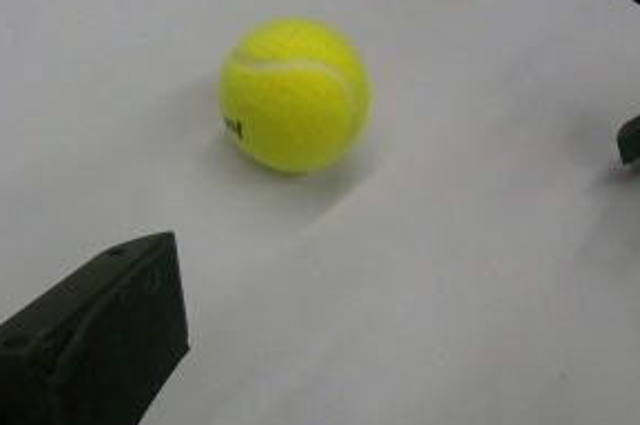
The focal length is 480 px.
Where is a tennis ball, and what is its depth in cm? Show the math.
Position in the image: (293, 80)
Opposite edges: (233, 49), (353, 140)
Size in pixels = sqrt((353 - 233)**2 + (140 - 49)**2) = 151 px
Real size ~ 6.1 cm
Distance = focal length * real size / size in pixels = 480 * 6.1 / 151 = 19.4 cm
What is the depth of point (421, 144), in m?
0.27
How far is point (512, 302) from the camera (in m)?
0.23
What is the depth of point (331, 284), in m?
0.21
